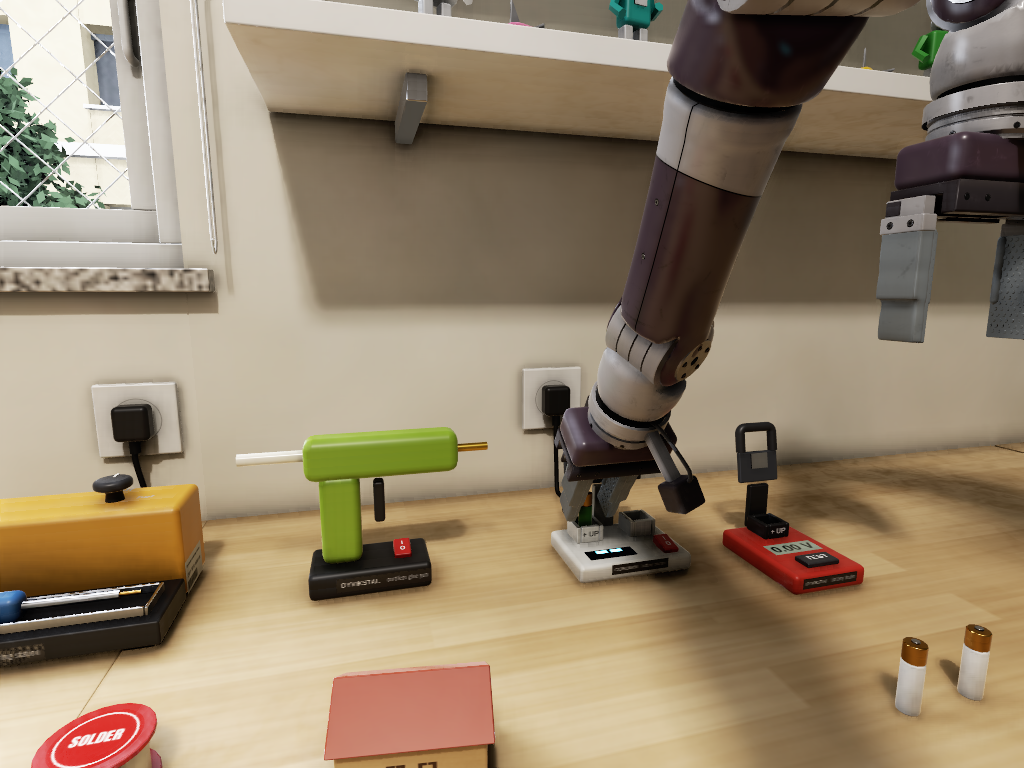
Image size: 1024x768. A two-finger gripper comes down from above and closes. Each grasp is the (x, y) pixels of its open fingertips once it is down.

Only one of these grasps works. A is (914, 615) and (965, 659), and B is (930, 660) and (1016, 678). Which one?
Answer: B

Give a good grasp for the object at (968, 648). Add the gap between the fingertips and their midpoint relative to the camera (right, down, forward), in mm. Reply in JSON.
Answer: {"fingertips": [[940, 658], [1008, 681]], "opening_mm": 36, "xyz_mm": [315, 195, 383]}

